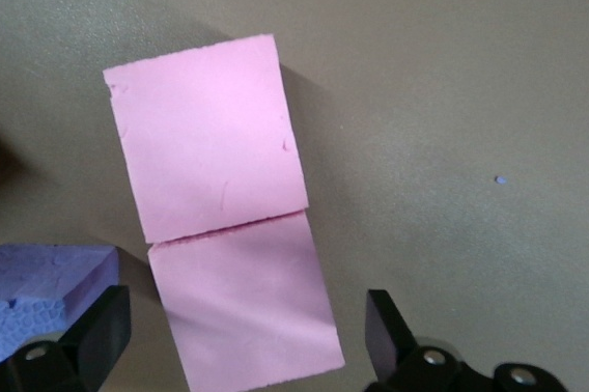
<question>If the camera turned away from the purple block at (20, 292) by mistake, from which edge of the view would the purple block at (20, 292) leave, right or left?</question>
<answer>left</answer>
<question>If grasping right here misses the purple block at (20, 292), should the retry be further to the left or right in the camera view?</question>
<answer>left</answer>
